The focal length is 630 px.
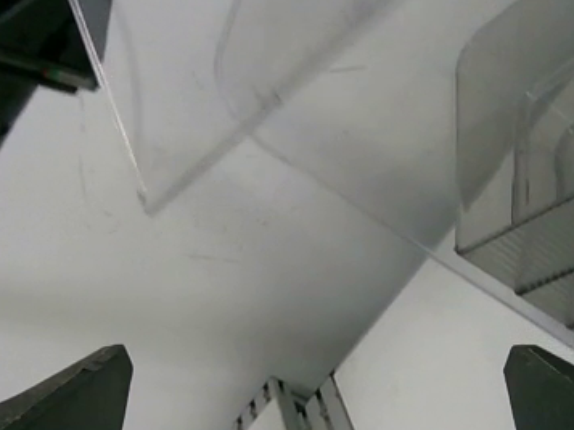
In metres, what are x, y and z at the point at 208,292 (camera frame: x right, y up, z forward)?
(-0.092, -0.092, 0.752)

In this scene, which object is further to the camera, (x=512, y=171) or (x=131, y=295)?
(x=131, y=295)

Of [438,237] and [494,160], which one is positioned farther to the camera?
[438,237]

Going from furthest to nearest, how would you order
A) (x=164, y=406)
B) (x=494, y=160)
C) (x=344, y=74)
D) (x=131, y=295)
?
(x=164, y=406) > (x=131, y=295) > (x=344, y=74) > (x=494, y=160)

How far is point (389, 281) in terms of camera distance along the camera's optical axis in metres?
0.784

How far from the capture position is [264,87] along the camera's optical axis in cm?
67.0

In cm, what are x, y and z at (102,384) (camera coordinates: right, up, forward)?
(-3.9, -3.6, 13.3)

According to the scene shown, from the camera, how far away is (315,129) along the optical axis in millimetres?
698

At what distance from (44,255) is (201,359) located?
0.226 metres

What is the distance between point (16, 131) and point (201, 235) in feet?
0.706

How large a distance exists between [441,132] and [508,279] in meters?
0.390

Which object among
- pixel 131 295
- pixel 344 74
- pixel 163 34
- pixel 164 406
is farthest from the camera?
pixel 164 406

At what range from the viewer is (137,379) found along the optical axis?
0.784 m

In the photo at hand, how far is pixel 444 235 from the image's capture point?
66.3cm

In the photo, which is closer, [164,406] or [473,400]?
[473,400]

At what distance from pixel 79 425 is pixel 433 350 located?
0.488 meters

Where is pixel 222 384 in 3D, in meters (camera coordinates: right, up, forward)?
(-0.082, -0.218, 0.806)

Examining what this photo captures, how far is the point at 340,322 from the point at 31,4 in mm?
585

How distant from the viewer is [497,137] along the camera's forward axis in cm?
42.0

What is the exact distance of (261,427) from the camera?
74.9 cm

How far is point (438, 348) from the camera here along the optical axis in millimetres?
563

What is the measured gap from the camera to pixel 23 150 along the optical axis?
2.156ft

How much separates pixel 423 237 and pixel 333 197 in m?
0.113
